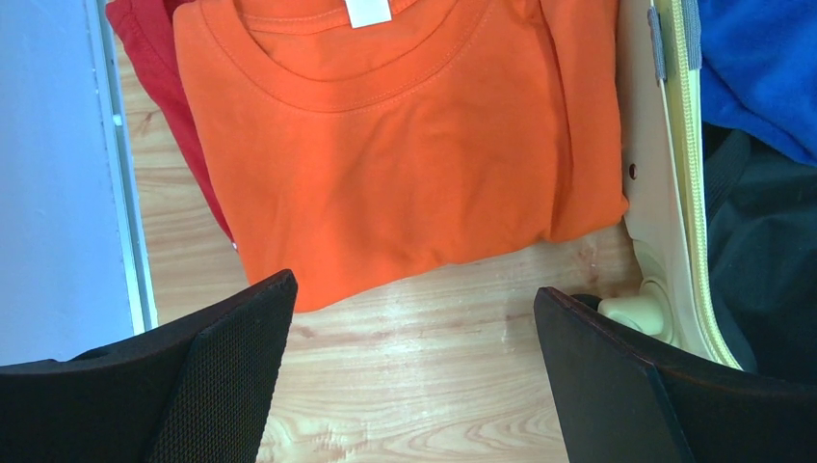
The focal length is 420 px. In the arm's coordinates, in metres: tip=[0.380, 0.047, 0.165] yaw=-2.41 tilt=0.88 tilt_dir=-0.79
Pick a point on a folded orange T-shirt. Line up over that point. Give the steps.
Folded orange T-shirt: at (405, 135)
Where the gripper would land: (428, 264)
Error right in the picture ≈ -0.016 m
Error up in the picture ≈ 0.083 m
Picture right, in the arm's axes = (cos(yaw), sin(yaw)) = (cos(-2.41), sin(-2.41)) = (-0.744, -0.668)
Picture up, in the arm's axes = (-sin(yaw), cos(yaw)) = (0.668, -0.744)
Move = error right · picture right + error up · picture up = -0.016 · (-0.744, -0.668) + 0.083 · (0.668, -0.744) = (0.067, -0.051) m
New position = tip + move = (0.380, 0.047) + (0.067, -0.051) = (0.447, -0.004) m
Length of the move = √(0.067² + (-0.051)²) = 0.084 m
Already lined up (within 0.02 m)? 0.084 ≥ 0.02, so no
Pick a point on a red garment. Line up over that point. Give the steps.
Red garment: at (145, 40)
Where the gripper would land: (428, 264)
Error right in the picture ≈ -0.188 m
Error up in the picture ≈ 0.146 m
Picture right, in the arm's axes = (cos(yaw), sin(yaw)) = (cos(-2.41), sin(-2.41)) = (-0.744, -0.668)
Picture up, in the arm's axes = (-sin(yaw), cos(yaw)) = (0.668, -0.744)
Move = error right · picture right + error up · picture up = -0.188 · (-0.744, -0.668) + 0.146 · (0.668, -0.744) = (0.237, 0.017) m
New position = tip + move = (0.380, 0.047) + (0.237, 0.017) = (0.617, 0.064) m
Length of the move = √(0.237² + 0.017²) = 0.238 m
Already lined up (within 0.02 m)? 0.238 ≥ 0.02, so no
